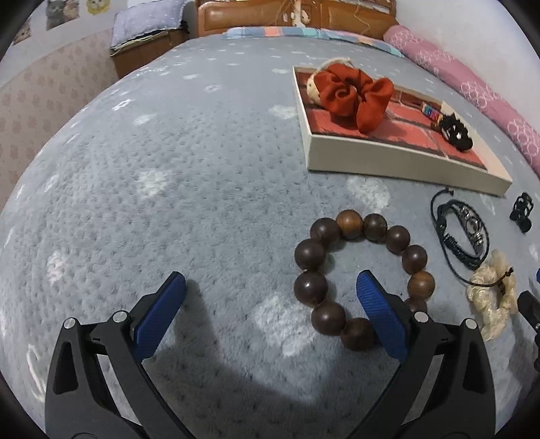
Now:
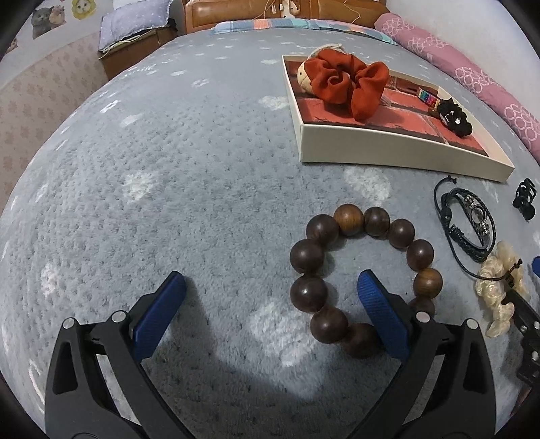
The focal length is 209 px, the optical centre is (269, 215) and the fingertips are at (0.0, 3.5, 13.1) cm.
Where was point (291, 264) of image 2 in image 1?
[295, 261]
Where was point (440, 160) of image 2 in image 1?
[439, 173]
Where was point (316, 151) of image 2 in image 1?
[321, 160]
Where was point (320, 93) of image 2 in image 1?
[327, 105]
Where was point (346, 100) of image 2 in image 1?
[352, 113]
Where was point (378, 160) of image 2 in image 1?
[380, 171]
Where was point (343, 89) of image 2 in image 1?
[349, 102]
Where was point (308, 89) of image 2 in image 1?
[317, 100]
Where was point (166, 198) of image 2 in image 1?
[179, 195]
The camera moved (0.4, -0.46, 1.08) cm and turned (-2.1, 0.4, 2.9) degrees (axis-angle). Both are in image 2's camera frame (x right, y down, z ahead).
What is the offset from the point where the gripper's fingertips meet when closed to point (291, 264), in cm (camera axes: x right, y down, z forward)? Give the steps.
In image 1: (295, 261)
Lens distortion: small
Without the rotation = (295, 261) rotated by (2.1, -0.4, -2.9) degrees = (295, 252)
Parallax in y = 252 - 264 = -12 px
Pixels from centre = 252 - 215 = 37 px
Depth = (focal length * move down - pixels from centre * move ahead) / parallax = (209 * (-0.46) - 37 * 1.08) / (-12) = (-96.14 - 39.96) / (-12) = -136.1 / (-12) = 11.3 cm
Right of the camera = (x - centre x) * depth / focal length = (291 - 269) * 11.3 / 209 = 1.2 cm
Down from the camera = (y - centre y) * depth / focal length = (264 - 215) * 11.3 / 209 = 2.6 cm
Offset = (right, down, depth) - fingertips = (1.2, 2.6, 11.3) - (0.0, 3.5, 13.1) = (1.2, -0.9, -1.8) cm
Between the fingers? maybe
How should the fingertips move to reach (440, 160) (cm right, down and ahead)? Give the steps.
In image 1: (439, 173)
Lens distortion: too large to triangulate
Depth by eye ~ 14.1 cm
Right of the camera ~ 15.9 cm
Down from the camera ~ -5.1 cm
Offset = (right, down, depth) - fingertips = (15.9, -5.1, 14.1) - (0.0, 3.5, 13.1) = (15.9, -8.6, 1.0) cm
Between the fingers? no
